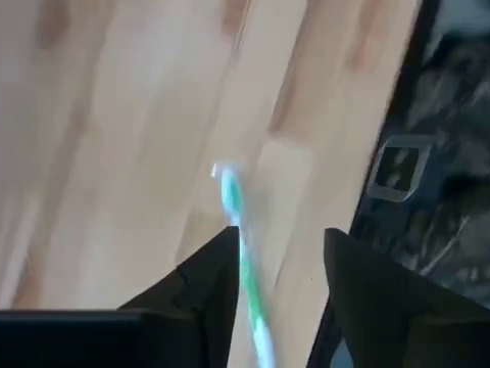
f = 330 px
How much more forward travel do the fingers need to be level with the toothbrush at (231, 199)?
139mm

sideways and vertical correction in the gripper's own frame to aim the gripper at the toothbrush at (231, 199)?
25mm left / 40mm down

